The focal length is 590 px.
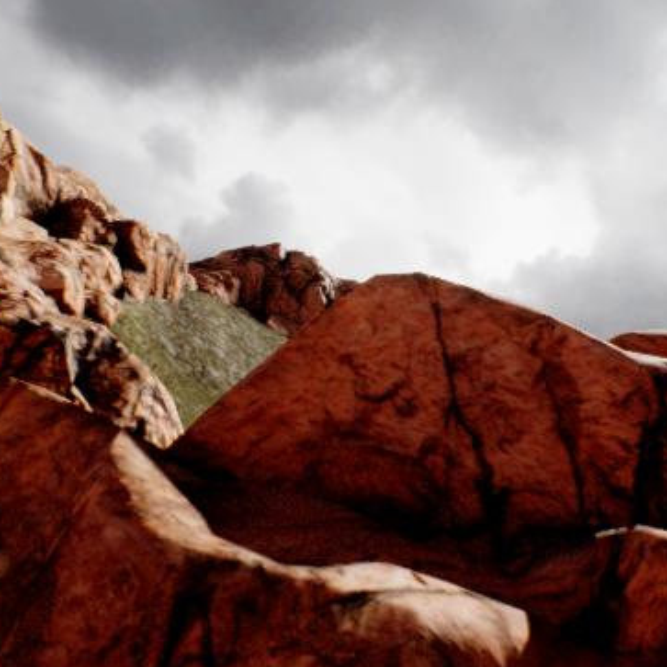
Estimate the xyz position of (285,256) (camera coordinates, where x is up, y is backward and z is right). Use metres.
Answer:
(10.60, -78.58, -6.34)

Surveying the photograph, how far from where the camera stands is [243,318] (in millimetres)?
66095

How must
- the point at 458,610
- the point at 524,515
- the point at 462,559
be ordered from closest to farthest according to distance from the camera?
the point at 458,610
the point at 462,559
the point at 524,515

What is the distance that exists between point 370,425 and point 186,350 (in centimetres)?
2997

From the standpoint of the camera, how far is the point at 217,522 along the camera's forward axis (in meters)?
13.3

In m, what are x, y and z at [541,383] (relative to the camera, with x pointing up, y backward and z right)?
(-1.66, -20.70, 7.28)

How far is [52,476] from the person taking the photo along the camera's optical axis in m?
14.8

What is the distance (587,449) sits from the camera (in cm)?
1884

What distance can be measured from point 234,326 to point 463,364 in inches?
1668

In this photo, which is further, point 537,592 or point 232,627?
point 537,592

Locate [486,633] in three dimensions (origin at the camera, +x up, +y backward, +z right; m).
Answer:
(-4.87, -10.32, 2.54)

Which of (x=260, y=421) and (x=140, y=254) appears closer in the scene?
(x=260, y=421)

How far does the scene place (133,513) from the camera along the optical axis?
12248 millimetres

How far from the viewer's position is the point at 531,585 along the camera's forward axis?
42.8 ft

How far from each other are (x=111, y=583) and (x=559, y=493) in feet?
43.5

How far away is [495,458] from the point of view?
65.3 feet

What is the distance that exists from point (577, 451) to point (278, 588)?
11.8 metres

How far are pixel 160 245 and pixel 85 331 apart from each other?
33020mm

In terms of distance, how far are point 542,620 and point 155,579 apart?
721cm

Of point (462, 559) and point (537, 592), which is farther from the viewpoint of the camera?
point (462, 559)

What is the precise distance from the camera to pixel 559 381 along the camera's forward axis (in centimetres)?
2008

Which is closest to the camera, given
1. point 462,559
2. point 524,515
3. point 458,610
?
point 458,610

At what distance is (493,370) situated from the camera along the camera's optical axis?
71.3 ft
